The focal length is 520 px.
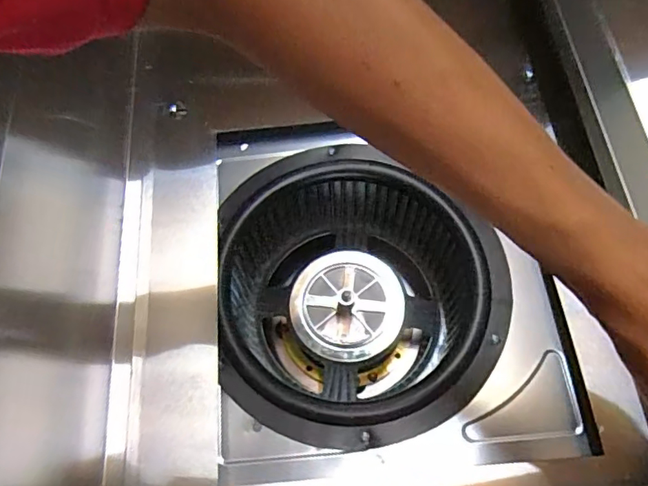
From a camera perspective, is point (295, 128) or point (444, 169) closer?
point (444, 169)

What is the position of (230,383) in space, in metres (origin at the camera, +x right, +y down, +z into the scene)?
(-0.082, 0.124, 0.455)

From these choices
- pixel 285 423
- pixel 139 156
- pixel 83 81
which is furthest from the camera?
pixel 139 156

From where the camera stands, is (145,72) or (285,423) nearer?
(285,423)

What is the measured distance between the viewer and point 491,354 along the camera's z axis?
0.457 meters

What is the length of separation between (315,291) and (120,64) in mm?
310

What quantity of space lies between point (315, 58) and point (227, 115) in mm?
365

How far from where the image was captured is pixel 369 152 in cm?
55.1

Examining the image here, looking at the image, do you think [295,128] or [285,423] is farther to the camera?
[295,128]

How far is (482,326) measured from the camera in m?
0.471

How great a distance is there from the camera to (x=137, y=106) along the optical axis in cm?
56.0

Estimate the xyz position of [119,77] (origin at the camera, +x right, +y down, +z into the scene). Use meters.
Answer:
(-0.210, -0.170, 0.524)

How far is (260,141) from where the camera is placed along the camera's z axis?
22.01 inches

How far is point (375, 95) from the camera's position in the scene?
0.716ft

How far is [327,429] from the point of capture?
17.06 inches

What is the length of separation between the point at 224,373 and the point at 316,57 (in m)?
0.323

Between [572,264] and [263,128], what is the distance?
396 mm

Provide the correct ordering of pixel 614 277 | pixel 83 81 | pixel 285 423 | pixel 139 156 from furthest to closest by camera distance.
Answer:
pixel 139 156 → pixel 83 81 → pixel 285 423 → pixel 614 277

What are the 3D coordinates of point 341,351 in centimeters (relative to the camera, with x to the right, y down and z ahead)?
(1.8, 11.3, 54.2)

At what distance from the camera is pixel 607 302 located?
0.716 ft

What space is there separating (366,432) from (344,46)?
32.2 centimetres

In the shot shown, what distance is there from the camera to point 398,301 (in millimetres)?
561

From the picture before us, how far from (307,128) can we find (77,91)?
247 mm
